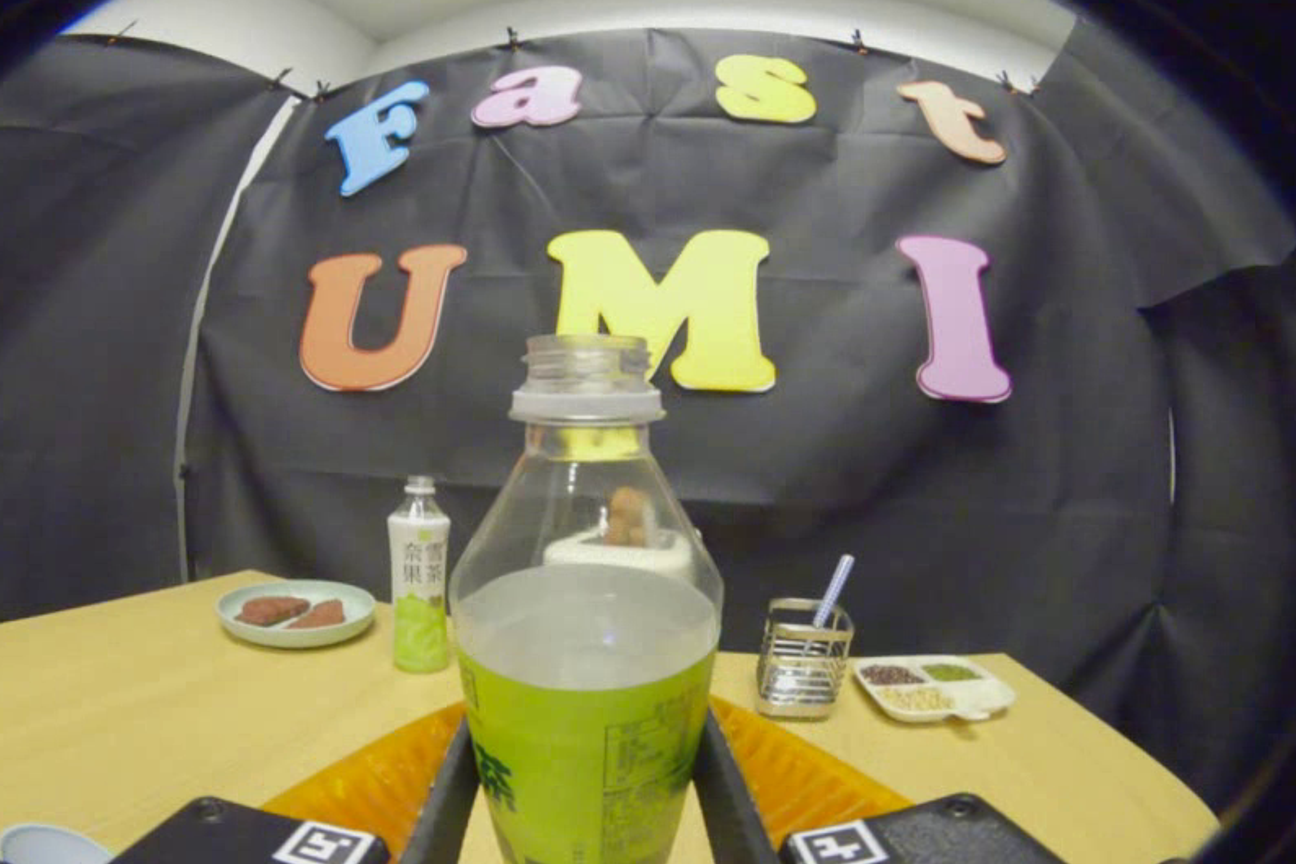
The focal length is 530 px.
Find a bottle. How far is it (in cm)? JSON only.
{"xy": [587, 581], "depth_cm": 10.0}
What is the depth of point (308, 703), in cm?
36.0
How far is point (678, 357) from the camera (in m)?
0.68
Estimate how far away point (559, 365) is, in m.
0.11
